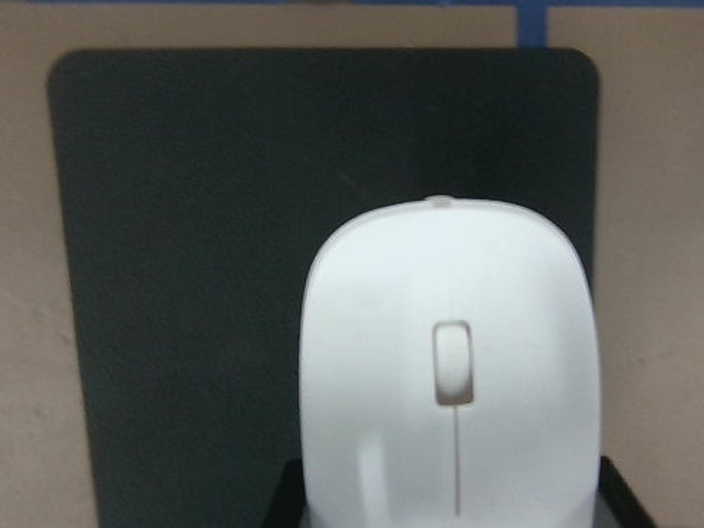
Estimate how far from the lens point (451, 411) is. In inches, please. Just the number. 5.0
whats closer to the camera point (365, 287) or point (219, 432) point (365, 287)
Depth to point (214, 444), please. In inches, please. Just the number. 8.5
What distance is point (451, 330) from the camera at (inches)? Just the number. 4.9
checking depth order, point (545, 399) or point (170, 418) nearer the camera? point (545, 399)
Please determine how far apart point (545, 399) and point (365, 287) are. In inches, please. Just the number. 1.6
